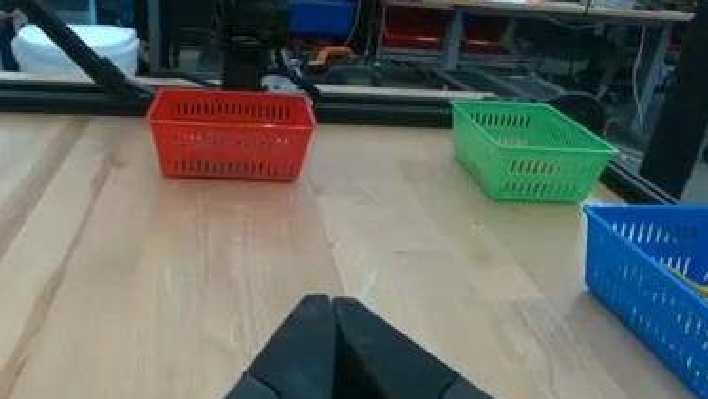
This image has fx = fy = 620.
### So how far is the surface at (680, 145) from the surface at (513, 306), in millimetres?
1871

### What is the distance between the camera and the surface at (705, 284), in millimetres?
469

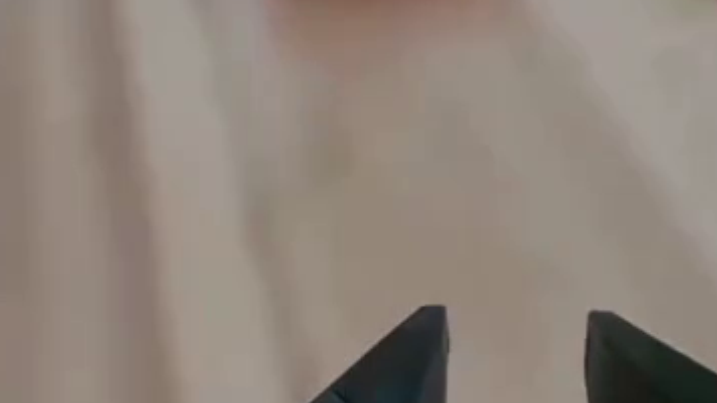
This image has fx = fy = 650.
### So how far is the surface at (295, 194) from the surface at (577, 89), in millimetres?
166

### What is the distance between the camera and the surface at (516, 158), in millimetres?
319

